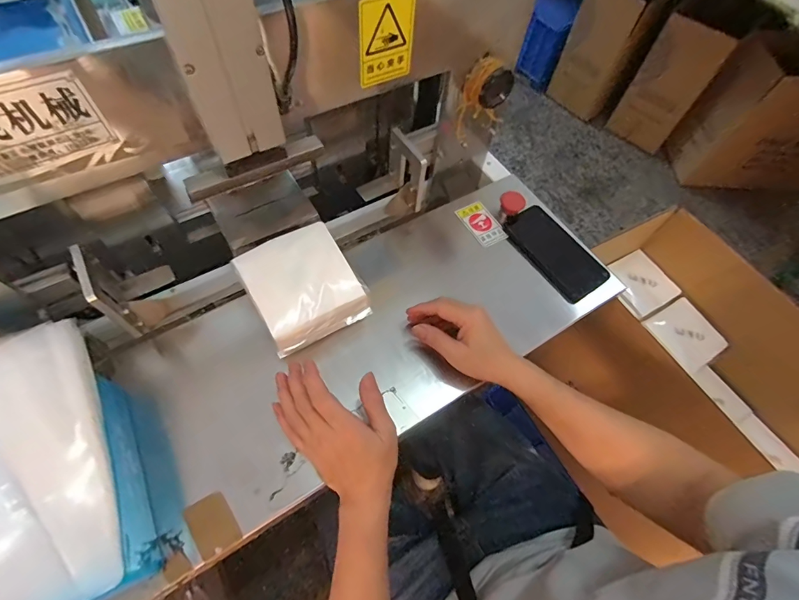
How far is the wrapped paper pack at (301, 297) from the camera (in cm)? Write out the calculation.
Opposite edges: (279, 236), (328, 335)
Actual size across the line of sight ≈ 13.0 cm
Size in pixels = √((328 − 279)² + (335 − 236)²) = 110 px
Focal length ≈ 390 px
Distance from the camera = focal length × actual size ÷ size in pixels = 390 × 13.0 ÷ 110 = 46.1 cm
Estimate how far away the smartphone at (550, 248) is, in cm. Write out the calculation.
Opposite edges: (517, 214), (592, 292)
Actual size across the line of sight ≈ 16.2 cm
Size in pixels = √((592 − 517)² + (292 − 214)²) = 108 px
Distance from the camera = focal length × actual size ÷ size in pixels = 390 × 16.2 ÷ 108 = 58.5 cm
